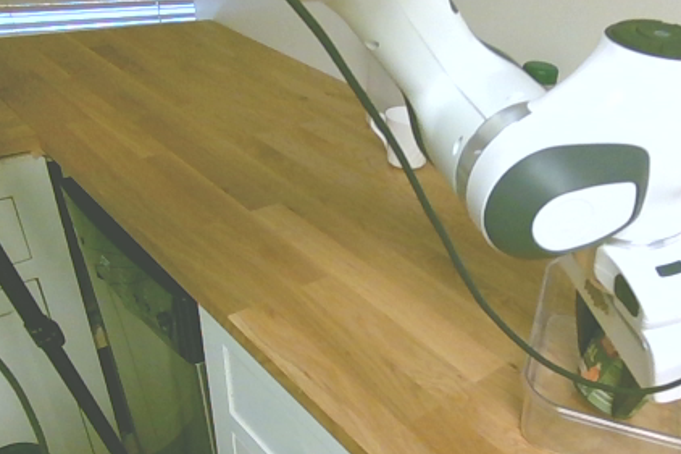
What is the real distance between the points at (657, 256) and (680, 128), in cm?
9.9
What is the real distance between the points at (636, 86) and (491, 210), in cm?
11.0
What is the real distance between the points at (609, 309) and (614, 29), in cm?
22.6
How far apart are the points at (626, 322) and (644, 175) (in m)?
0.15
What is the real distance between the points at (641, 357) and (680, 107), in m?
0.20
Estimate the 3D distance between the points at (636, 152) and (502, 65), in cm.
12.7
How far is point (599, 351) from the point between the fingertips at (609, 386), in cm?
3.7
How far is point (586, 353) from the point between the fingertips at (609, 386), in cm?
4.0
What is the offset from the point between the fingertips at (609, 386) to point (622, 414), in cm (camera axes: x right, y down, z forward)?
0.0, 2.1, -3.8
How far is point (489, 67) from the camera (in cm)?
44.7
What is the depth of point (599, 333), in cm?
62.4
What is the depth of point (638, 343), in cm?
49.4
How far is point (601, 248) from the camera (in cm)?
46.7
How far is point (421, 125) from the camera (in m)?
0.47
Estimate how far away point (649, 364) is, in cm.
48.2
